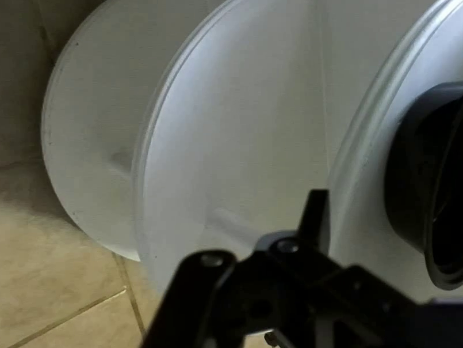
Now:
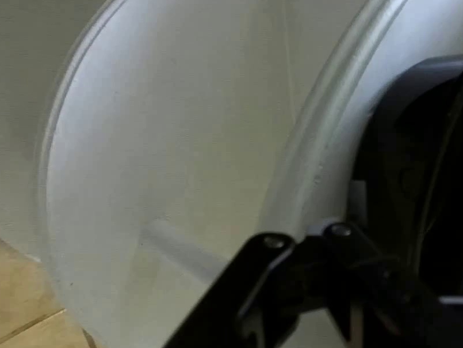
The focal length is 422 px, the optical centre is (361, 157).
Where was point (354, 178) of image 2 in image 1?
[388, 168]
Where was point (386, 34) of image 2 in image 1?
[411, 68]
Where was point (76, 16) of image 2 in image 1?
[148, 41]
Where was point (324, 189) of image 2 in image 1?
[368, 173]
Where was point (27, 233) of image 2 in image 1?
[100, 222]
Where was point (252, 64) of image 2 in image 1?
[295, 82]
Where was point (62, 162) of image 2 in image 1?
[156, 159]
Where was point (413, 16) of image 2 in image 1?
[429, 55]
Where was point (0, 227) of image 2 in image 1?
[79, 217]
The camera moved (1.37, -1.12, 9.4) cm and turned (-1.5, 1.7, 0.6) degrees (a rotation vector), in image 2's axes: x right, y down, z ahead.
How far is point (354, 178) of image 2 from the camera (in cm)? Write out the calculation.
In image 1: (388, 168)
Lens distortion: small
Without the rotation = (388, 168) rotated by (1.5, -1.7, -0.6) degrees = (375, 157)
Shift in x = 375 - 354 = 21 px
Pixels from centre = 375 - 361 = 14 px
Depth = (focal length · move right - pixels from centre · move ahead) / shift = (422 · 1.37 - 14 · 9.4) / 21 = (578.14 - 131.6) / 21 = 446.54 / 21 = 21.3 cm
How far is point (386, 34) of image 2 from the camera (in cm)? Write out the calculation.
In image 1: (411, 68)
Lens distortion: small
Without the rotation = (411, 68) rotated by (1.5, -1.7, -0.6) degrees = (398, 56)
Shift in y = 56 - 34 = 22 px
Pixels from centre = 56 - 157 = -101 px
Depth = (focal length · move down - pixels from centre · move ahead) / shift = (422 · (-1.12) - (-101) · 9.4) / 22 = (-472.64 - (-949.4)) / 22 = 476.76 / 22 = 21.7 cm
